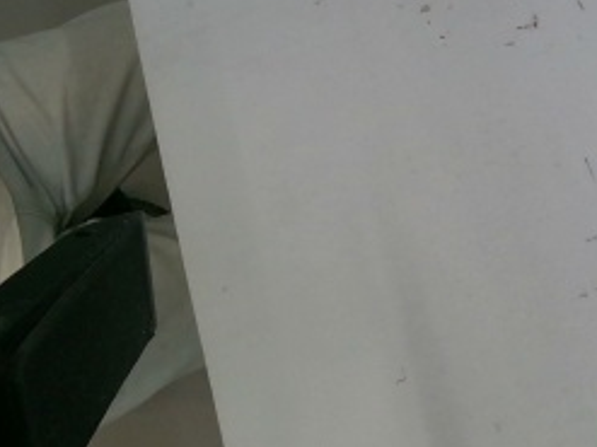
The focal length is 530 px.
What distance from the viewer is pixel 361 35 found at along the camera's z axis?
0.324m

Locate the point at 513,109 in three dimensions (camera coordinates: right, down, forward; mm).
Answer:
(127, -67, 298)

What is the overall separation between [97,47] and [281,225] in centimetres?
31.6

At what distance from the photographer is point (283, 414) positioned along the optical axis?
28.4 cm

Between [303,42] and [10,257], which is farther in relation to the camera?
[10,257]

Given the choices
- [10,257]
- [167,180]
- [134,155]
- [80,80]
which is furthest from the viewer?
[134,155]

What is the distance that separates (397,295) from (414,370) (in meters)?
0.040

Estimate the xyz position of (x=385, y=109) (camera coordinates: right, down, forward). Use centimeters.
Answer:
(5.3, -6.8, 31.1)

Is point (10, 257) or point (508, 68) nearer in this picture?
point (508, 68)

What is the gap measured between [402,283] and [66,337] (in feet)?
0.769

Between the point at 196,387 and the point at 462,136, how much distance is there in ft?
2.497

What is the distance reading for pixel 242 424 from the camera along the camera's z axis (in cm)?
28.7

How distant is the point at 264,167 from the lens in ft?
1.036

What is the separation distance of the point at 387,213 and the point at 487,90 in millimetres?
96

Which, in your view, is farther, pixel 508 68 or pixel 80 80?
pixel 80 80

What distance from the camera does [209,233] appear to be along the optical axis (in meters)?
0.313

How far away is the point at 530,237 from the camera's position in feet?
0.921

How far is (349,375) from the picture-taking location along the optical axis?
0.926 feet

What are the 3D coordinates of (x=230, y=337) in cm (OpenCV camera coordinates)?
(-3.7, 6.3, 29.8)

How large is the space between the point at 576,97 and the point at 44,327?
310mm

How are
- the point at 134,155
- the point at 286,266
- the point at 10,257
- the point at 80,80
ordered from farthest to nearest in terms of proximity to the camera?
1. the point at 134,155
2. the point at 80,80
3. the point at 10,257
4. the point at 286,266

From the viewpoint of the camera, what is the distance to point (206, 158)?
1.061 feet

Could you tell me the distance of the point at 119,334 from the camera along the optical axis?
3.34 inches
